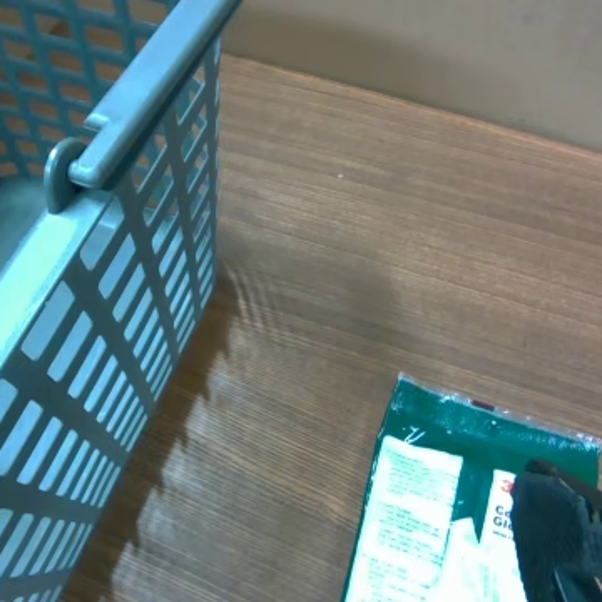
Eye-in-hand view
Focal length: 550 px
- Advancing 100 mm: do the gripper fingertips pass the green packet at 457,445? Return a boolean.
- False
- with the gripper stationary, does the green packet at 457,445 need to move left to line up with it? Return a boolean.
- True
